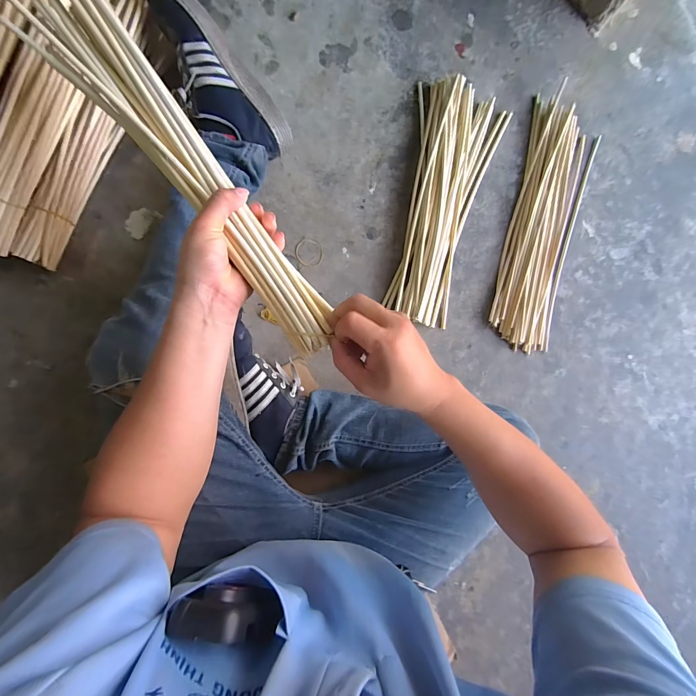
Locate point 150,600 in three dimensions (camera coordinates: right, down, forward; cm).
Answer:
(-13.5, 17.3, 23.8)

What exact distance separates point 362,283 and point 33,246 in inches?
19.92

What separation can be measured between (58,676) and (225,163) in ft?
1.787

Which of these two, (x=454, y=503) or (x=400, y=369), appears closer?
(x=400, y=369)

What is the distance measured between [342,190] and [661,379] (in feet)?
2.385

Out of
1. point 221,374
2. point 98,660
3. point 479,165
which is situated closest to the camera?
point 98,660

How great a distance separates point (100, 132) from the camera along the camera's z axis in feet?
1.762

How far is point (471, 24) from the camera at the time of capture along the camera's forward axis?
0.660m

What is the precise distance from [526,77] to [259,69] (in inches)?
20.00

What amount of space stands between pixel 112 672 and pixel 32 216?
23.31 inches

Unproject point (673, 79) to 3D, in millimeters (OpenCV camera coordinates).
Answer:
(663, -547, 708)

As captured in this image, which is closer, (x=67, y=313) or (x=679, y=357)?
(x=67, y=313)

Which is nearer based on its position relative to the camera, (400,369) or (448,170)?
(400,369)

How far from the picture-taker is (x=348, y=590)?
1.028 ft

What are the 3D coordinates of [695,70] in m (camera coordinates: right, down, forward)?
(0.711, -0.566, 0.711)

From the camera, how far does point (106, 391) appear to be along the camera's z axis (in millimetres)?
409

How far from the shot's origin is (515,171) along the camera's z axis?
67.2cm

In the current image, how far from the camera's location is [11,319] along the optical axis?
0.547 meters

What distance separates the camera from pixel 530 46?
677mm

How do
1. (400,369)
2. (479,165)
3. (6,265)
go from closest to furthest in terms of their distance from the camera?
(400,369), (6,265), (479,165)

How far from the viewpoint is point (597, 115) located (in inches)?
27.41

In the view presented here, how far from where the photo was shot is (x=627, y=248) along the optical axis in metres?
0.691

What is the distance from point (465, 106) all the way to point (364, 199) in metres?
0.249
